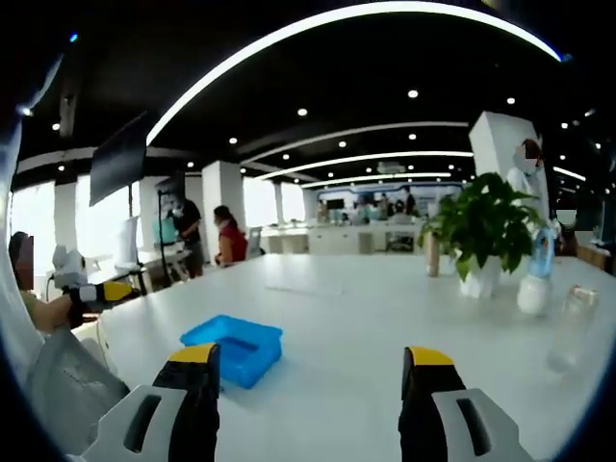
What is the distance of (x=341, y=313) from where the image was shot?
0.492 meters

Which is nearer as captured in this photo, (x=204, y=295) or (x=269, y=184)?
(x=204, y=295)

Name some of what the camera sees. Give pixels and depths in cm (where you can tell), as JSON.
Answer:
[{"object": "clear spray bottle", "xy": [575, 327]}, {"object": "container", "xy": [233, 347], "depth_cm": 35.8}]

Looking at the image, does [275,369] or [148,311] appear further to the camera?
[148,311]

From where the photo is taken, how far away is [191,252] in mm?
2415

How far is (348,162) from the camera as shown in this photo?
4755 millimetres

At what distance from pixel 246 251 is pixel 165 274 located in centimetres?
99.3

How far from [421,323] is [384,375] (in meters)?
0.181

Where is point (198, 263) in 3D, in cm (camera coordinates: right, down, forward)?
(-156.7, 21.6, 256.4)

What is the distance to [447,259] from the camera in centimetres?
82.6

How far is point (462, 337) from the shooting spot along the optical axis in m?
0.289

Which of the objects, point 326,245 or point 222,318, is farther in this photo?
point 326,245

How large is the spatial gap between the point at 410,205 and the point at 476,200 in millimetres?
4754

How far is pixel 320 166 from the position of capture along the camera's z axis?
486.7cm

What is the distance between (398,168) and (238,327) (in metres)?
5.339

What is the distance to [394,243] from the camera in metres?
4.720

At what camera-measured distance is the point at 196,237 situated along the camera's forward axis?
8.336 feet

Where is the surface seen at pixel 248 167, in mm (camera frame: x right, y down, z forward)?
(-1552, -2023, 4717)
